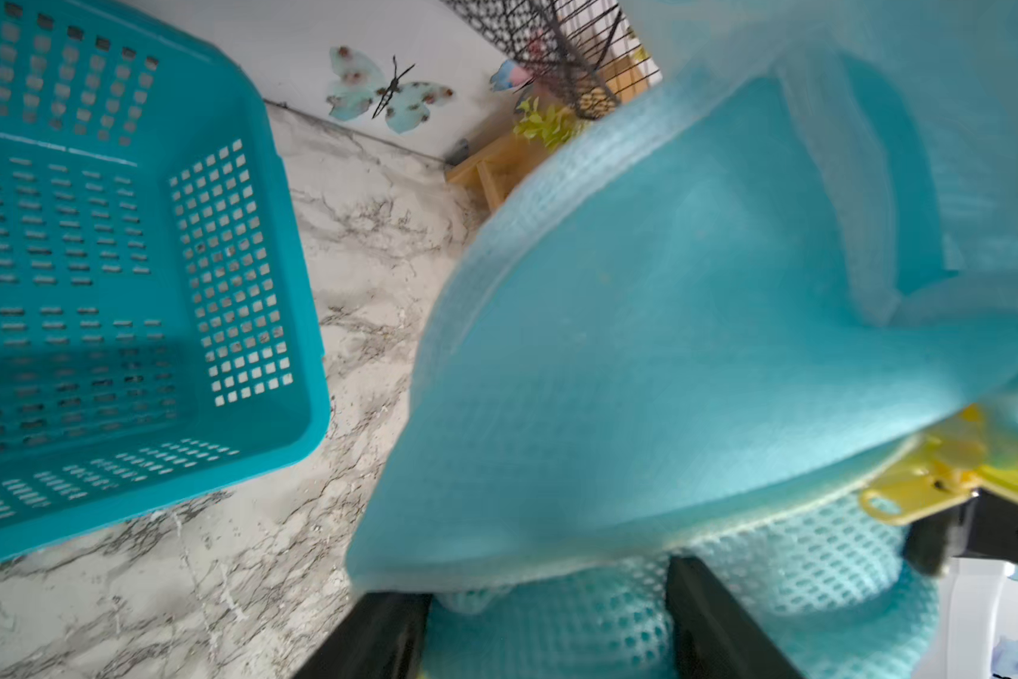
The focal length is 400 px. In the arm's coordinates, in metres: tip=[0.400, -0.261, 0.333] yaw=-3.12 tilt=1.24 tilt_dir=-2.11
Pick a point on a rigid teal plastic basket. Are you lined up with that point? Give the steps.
Rigid teal plastic basket: pixel (121, 229)
Spot straight below the gripper: (544, 575)
Error right in the picture ~ -0.070 m
Error up in the picture ~ 0.201 m
Picture right, in the arm's axes = (cos(yaw), sin(yaw)) = (cos(-3.12), sin(-3.12)) = (-1.000, -0.022)
Picture up, in the arm's axes = (-sin(yaw), cos(yaw)) = (0.022, -1.000)
Move = error right * picture right + error up * picture up = -0.070 * (-1.000, -0.022) + 0.201 * (0.022, -1.000) = (0.074, -0.199) m
Goal = tip + move = (0.400, -0.261) + (0.074, -0.199) = (0.474, -0.460) m
Length of the move = sqrt(0.074**2 + (-0.199)**2) = 0.212 m
Lined up (within 0.02 m)? 0.212 >= 0.02, so no
